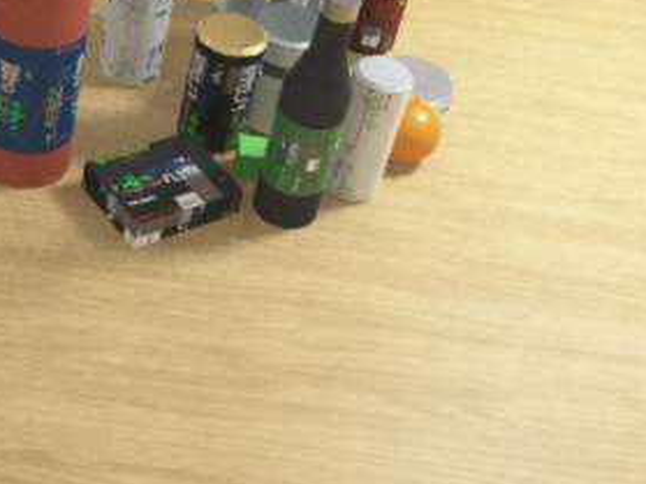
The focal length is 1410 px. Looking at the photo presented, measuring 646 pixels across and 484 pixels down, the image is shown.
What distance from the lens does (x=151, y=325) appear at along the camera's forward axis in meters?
1.151

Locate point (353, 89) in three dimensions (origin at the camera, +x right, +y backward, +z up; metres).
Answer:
(0.026, -1.254, 0.135)

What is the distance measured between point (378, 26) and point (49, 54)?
0.428 m

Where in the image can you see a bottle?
(35, 26)

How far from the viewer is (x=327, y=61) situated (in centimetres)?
117.2

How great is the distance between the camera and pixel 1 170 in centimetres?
122.4

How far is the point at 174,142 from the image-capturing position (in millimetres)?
1284

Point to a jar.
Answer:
(140,5)

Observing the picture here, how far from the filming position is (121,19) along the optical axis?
132.6 centimetres

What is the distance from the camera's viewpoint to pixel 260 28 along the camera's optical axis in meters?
1.285

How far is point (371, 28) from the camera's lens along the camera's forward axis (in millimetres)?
1461

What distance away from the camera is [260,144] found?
131.1cm

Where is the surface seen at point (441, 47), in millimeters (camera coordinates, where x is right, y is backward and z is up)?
(126, -1553, 211)
